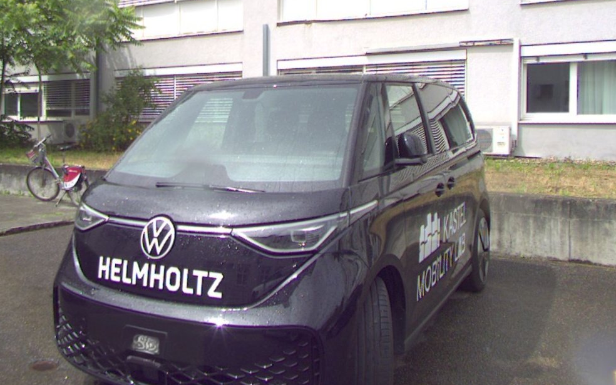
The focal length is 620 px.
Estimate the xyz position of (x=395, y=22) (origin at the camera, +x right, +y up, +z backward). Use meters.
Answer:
(1.82, 3.49, -13.52)

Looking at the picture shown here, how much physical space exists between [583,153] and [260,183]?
1043 centimetres

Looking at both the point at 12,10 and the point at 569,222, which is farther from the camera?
the point at 12,10

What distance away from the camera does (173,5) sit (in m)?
16.0

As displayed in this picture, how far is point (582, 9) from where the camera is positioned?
12.1 m

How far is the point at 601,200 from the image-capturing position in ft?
23.9

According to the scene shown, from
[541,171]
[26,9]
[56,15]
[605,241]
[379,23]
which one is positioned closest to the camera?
[605,241]

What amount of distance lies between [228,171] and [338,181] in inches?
23.6

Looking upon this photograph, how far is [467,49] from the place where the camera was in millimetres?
12972

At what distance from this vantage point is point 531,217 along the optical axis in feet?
24.7

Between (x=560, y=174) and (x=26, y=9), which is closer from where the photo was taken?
(x=560, y=174)

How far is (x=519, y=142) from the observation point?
12.8 m

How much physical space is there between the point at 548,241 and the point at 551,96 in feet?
19.5

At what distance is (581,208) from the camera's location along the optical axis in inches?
289

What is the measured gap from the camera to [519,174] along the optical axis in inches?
378

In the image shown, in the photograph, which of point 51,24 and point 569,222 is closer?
point 569,222

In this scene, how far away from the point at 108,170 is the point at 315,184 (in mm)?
1607

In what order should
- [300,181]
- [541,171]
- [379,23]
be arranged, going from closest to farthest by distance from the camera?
[300,181]
[541,171]
[379,23]

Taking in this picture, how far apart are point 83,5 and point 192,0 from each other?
137 inches

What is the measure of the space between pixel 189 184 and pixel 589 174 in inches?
309

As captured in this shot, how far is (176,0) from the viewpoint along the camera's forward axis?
15910mm

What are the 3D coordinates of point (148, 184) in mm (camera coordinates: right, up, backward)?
(-941, 42, -3574)

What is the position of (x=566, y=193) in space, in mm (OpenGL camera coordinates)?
(2806, 20, -7549)
